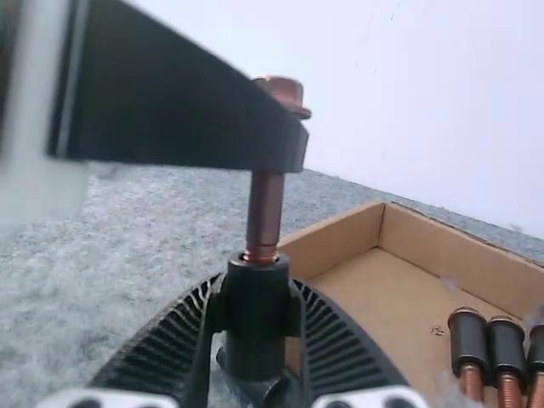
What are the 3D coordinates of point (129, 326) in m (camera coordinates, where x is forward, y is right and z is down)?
(0.210, -0.082, 0.067)

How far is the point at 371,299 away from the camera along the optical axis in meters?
0.255

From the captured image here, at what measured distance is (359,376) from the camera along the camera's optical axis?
0.083 metres

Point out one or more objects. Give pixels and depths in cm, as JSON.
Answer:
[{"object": "black sleeve", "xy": [254, 319], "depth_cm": 11.6}]

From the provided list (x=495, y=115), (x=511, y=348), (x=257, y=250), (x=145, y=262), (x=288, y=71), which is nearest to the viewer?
(x=257, y=250)

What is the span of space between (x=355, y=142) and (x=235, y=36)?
0.199m

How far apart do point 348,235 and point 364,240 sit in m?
0.024

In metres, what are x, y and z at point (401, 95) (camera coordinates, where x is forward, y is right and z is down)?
(0.403, 0.127, -0.114)

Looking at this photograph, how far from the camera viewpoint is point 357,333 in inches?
3.78

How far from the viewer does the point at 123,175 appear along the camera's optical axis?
0.388m

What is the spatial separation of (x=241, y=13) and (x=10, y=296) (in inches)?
15.24

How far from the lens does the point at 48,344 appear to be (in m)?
0.193

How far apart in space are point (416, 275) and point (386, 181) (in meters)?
0.172

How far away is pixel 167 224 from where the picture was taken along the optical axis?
0.312m

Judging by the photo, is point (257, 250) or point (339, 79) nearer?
point (257, 250)

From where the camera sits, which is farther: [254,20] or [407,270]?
[254,20]

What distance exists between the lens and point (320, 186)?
432 mm

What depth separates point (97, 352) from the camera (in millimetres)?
193
